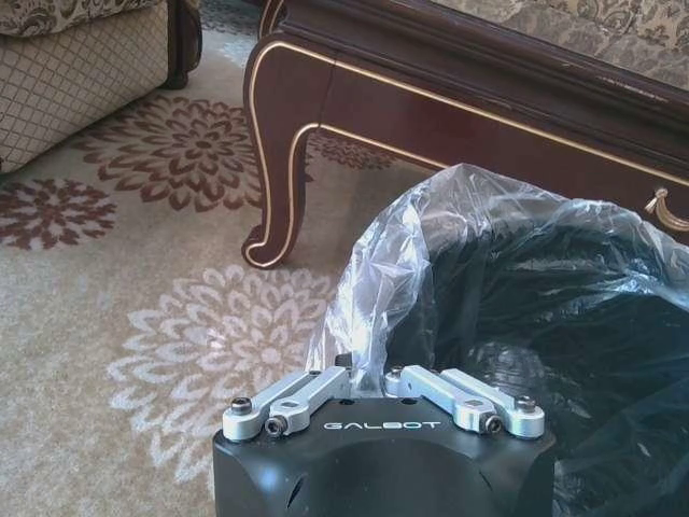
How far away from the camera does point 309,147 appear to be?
1242 millimetres

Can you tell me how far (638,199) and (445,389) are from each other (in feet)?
2.057

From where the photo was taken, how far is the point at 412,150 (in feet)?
2.066

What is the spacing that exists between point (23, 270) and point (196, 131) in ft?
2.011

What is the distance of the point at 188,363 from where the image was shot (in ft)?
2.072

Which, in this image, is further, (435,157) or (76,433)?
(435,157)

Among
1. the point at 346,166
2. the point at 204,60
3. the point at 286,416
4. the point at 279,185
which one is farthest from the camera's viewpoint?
the point at 204,60

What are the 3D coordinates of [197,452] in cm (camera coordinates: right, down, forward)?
(-19.0, 24.2, 54.0)

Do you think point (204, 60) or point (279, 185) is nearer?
point (279, 185)

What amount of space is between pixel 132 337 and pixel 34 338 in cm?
12.6

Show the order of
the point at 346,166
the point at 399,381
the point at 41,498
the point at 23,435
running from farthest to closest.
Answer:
the point at 346,166 → the point at 23,435 → the point at 41,498 → the point at 399,381

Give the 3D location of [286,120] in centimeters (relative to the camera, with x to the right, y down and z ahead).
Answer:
(-8.8, -21.6, 63.2)

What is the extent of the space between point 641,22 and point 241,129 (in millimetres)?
1897

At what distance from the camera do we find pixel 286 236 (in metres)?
0.772

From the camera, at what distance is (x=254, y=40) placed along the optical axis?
1.876 metres

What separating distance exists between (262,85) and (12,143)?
492 mm

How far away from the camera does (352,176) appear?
120.1 centimetres

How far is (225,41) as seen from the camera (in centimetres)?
176.0

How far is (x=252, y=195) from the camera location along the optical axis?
3.269 feet

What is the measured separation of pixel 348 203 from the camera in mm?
1087

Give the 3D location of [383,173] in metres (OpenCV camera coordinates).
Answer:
(0.113, -0.269, 1.258)

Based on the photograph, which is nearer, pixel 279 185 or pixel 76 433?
pixel 76 433

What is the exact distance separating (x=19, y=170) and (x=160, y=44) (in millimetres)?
509
